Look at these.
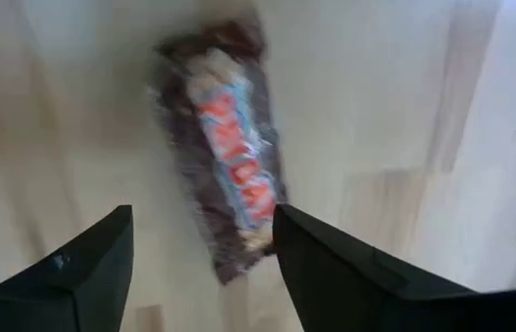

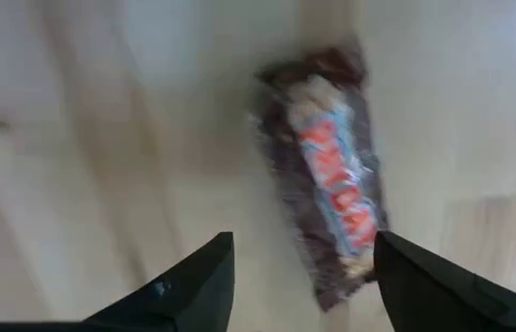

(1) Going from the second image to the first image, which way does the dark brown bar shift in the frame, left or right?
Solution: left
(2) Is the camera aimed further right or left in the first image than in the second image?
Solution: right
